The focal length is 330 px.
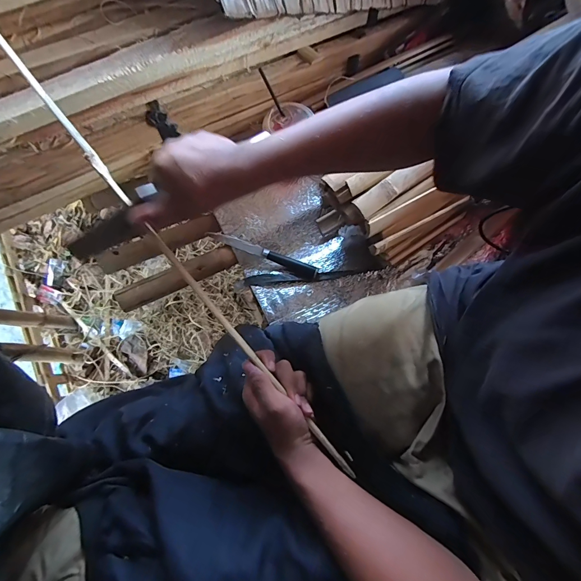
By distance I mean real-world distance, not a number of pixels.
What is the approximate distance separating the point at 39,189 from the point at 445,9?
0.815m

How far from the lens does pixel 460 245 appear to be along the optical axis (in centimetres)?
61.0

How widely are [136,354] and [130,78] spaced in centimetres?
79.7

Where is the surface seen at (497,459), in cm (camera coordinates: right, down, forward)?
(17.8, 14.5, 28.5)

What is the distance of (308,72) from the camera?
24.92 inches

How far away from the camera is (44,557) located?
1.420 feet

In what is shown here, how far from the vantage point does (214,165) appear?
13.95 inches

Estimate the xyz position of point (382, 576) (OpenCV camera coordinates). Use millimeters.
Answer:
(87, 270, 314)

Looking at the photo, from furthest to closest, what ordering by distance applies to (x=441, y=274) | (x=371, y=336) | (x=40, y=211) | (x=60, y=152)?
(x=40, y=211)
(x=60, y=152)
(x=441, y=274)
(x=371, y=336)

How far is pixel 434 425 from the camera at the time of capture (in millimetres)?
378

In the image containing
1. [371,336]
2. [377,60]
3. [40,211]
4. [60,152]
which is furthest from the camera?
[377,60]

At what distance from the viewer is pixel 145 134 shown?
59.8 cm

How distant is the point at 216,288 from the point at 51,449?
732 mm

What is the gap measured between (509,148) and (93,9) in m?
0.655

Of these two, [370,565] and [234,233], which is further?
[234,233]

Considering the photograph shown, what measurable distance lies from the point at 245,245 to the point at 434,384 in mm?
406

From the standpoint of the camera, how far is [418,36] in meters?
0.656

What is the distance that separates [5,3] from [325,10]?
47.7cm

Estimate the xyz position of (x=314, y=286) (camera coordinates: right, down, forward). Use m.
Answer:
(0.044, -0.008, 0.609)

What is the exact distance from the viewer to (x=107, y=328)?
1084 millimetres

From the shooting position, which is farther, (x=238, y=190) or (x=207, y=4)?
(x=207, y=4)

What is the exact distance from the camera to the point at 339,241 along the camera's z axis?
63.1cm

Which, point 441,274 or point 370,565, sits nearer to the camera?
point 370,565
